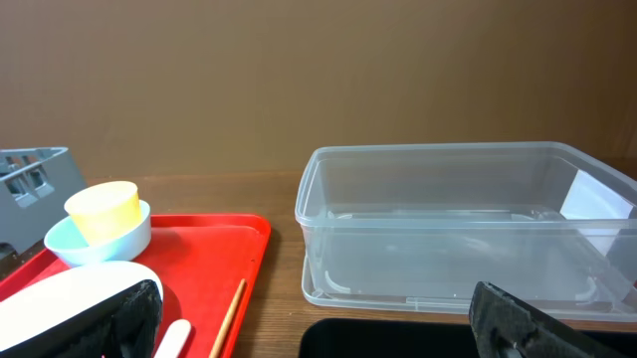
1. Which way is the yellow cup from the gripper, left or right?
Looks like left.
2. Compute the displacement from the fingertips to the wooden stick in the end-effector frame. A rough figure will do.
Should be 0.09 metres left, 0.18 metres down and 0.15 metres forward.
3. distance from fingertips to the bowl at pixel <65, 242>? A rough figure will do.
0.42 metres away.
4. How far forward is the yellow cup, measured from the fingertips along where the gripper points? A rough figure will do.
0.24 metres.
